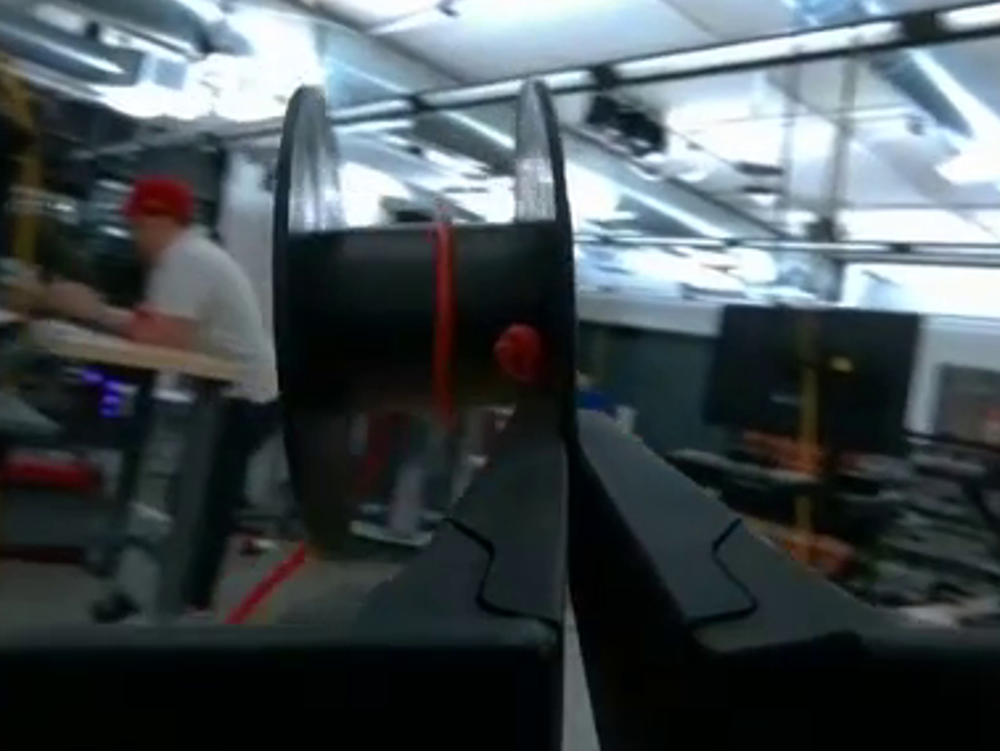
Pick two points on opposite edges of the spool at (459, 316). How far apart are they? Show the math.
Physical size ≈ 4.0 cm
Edge pixels: (277, 322), (573, 313)
Size in the image = √((573 − 277)² + (322 − 313)²) = 296 px
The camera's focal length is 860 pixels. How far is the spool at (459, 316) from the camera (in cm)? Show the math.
Depth = focal length × physical size / size in the image = 860 × 4.0 / 296 = 11.6 cm
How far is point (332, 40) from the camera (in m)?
4.785
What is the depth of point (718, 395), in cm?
273.3
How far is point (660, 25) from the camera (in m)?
3.915
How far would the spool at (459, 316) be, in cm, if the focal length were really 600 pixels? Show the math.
Depth = focal length × physical size / size in the image = 600 × 4.0 / 296 = 8.1 cm
